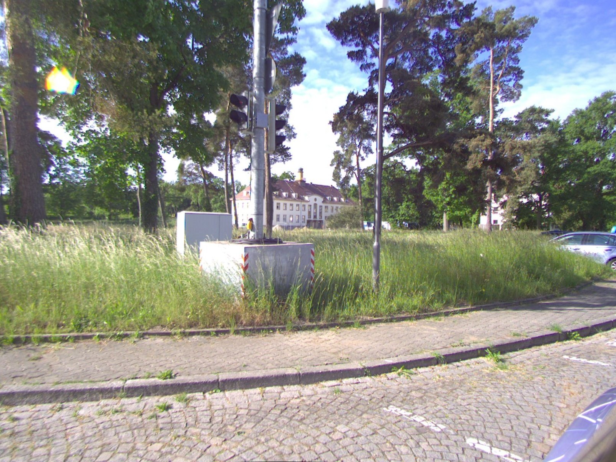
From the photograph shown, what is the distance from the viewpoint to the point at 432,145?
63.9ft

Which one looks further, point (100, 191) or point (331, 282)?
point (100, 191)

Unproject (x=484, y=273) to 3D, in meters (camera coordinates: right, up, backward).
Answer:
(3.79, -0.87, -8.51)

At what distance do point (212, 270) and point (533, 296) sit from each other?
659cm

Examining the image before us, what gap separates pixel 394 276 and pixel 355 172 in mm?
65435

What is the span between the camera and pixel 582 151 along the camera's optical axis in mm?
73615

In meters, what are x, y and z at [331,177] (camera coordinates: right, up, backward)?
(4.20, 9.59, -70.86)

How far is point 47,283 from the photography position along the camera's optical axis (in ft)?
17.8

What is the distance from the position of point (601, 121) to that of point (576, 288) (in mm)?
82089

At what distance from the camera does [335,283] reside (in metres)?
6.49

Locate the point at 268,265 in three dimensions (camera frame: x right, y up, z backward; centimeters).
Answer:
(-60, -50, -574)

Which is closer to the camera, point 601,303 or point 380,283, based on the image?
point 380,283

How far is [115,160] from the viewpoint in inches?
604

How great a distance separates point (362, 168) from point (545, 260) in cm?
6409

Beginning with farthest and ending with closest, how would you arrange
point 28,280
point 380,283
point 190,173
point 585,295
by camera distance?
point 190,173 → point 585,295 → point 380,283 → point 28,280

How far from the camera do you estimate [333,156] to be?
69.4 metres

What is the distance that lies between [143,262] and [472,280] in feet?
20.3

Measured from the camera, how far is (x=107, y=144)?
1657cm

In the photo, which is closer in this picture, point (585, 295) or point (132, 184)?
point (585, 295)

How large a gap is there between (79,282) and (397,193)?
17.7m

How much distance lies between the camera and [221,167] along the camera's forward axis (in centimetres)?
5629

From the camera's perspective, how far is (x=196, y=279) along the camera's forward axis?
563cm

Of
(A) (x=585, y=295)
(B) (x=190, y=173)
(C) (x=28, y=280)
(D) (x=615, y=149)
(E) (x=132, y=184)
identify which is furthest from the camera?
(D) (x=615, y=149)
